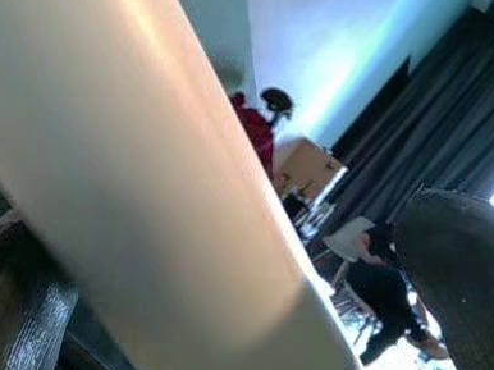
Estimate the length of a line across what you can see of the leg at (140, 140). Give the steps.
Physical span ≈ 3.3 cm
Opposite edges: (27, 219), (219, 86)
Span in pixels = √((219 − 27)² + (219 − 86)²) = 234 px
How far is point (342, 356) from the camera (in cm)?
8.0
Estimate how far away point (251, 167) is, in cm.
7.7
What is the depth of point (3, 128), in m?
0.062
